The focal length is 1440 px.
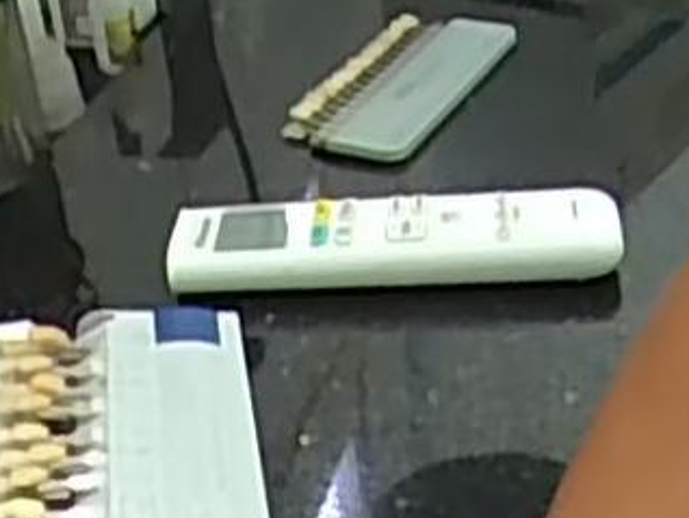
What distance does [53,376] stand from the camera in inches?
19.70

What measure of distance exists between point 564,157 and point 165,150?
62.7cm

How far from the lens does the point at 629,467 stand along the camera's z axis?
1.248 ft

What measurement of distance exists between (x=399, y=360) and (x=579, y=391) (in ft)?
0.227

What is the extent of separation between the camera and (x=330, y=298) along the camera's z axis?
57.3cm

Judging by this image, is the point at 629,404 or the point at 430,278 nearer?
the point at 629,404

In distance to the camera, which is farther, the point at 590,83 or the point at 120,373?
the point at 590,83

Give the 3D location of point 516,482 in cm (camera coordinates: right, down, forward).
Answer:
(5.7, 7.3, 47.2)

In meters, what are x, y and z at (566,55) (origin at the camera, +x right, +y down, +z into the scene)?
(0.204, -0.187, 1.323)

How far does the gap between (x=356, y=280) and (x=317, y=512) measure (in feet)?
0.423

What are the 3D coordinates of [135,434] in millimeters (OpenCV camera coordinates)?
(-70, 58, 478)

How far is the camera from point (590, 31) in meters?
1.323

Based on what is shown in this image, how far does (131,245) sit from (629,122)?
732mm

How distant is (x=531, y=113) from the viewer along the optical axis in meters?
1.346

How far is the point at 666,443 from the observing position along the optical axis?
38.2 cm

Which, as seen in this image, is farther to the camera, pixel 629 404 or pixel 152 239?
pixel 152 239

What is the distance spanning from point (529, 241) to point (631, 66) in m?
0.958

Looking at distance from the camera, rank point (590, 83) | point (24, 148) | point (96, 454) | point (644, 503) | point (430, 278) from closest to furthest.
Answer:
point (644, 503) → point (96, 454) → point (430, 278) → point (24, 148) → point (590, 83)

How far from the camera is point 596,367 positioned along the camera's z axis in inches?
20.50

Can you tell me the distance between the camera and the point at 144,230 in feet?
3.142

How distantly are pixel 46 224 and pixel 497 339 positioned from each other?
29.5cm

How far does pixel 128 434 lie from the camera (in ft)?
1.566

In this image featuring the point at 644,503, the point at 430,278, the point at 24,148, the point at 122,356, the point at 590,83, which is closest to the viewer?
the point at 644,503
